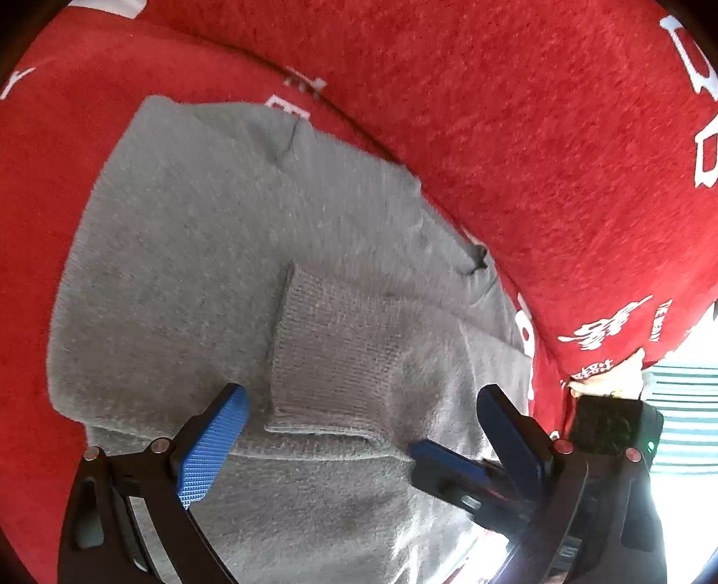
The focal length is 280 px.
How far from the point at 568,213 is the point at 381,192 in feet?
0.547

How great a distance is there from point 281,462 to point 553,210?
0.886 feet

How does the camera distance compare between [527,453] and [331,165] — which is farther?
[331,165]

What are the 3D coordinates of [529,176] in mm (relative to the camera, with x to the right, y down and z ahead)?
(128, -88, 171)

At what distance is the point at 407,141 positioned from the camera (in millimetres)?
190

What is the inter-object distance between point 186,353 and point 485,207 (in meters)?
0.250

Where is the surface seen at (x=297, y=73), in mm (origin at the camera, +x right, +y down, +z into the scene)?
(-44, -156, 153)

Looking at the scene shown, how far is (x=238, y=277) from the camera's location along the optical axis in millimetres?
119

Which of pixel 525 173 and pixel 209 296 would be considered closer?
pixel 209 296

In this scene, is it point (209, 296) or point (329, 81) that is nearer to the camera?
point (209, 296)

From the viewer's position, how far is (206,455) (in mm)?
70

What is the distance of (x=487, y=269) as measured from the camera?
11.10 inches

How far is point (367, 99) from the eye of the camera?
0.527 ft

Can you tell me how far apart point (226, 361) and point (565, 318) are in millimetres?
475

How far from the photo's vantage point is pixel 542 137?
0.448 feet

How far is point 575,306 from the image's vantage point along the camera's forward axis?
32.9 cm

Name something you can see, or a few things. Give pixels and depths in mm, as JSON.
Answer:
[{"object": "grey sweater", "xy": [213, 267], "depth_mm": 111}, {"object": "folded sleeve", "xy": [332, 359], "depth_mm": 143}]

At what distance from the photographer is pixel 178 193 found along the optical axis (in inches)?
4.02
